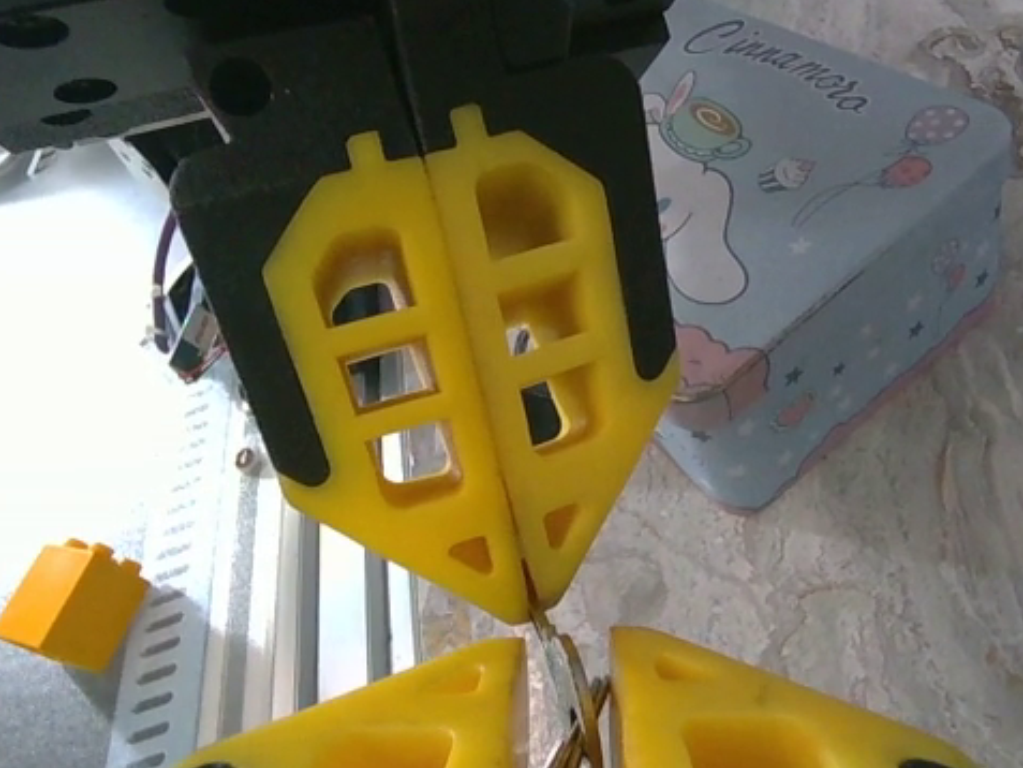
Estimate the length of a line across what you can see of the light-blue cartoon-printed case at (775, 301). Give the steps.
Actual size ≈ 14.5 cm
Endpoints: (706, 489), (864, 61)
Size in pixels = sqrt((864 - 706)^2 + (489 - 61)^2) = 456 px
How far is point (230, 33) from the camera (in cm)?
9.2
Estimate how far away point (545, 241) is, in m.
0.105
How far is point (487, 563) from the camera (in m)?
0.107
